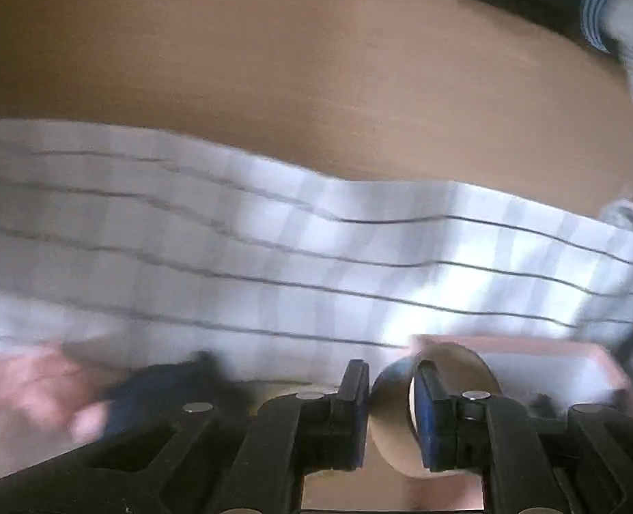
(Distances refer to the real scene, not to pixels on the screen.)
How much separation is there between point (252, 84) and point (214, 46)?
0.111 ft

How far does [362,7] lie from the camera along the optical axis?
0.279m

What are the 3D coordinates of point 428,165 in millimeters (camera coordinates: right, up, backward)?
(74, 61, -335)

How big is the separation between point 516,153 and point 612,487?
31.3 cm

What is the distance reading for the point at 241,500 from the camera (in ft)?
0.215

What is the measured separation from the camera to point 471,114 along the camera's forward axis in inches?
12.64

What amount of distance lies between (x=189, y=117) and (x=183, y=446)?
25.8 cm

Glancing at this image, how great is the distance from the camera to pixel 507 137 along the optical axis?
1.088ft

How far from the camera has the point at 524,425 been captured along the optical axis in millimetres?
84

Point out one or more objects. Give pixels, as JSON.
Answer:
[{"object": "pink box", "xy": [560, 366]}, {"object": "checked cloth", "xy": [252, 263]}]

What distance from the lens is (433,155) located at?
13.09 inches

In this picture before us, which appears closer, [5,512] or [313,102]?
[5,512]

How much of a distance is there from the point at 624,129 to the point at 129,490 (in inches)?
15.73

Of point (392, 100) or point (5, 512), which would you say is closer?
point (5, 512)

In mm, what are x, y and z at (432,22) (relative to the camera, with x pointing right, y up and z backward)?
(68, 145, -286)

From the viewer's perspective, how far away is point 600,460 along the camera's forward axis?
0.219 ft

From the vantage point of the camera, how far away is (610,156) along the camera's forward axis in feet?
1.135

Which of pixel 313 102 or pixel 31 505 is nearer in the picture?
pixel 31 505
